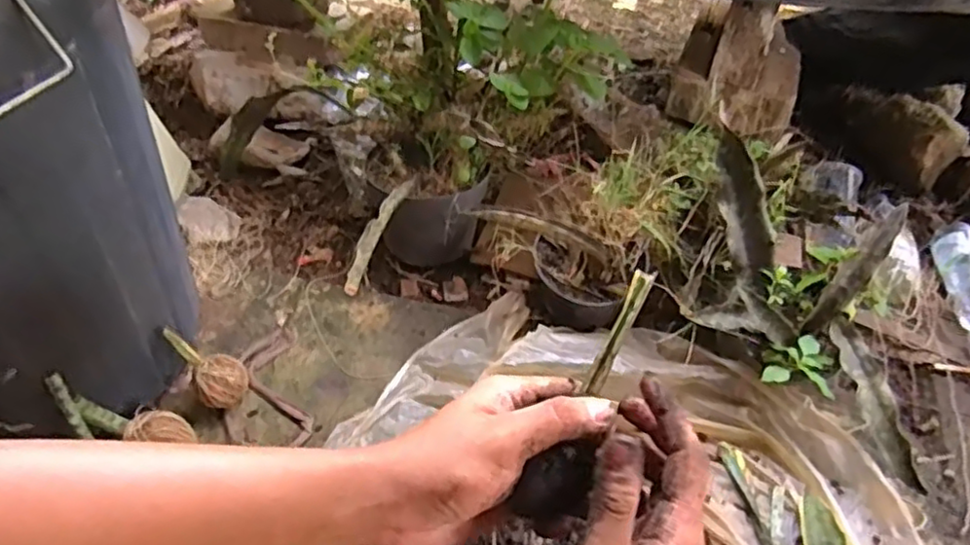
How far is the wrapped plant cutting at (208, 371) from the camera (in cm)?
78.1
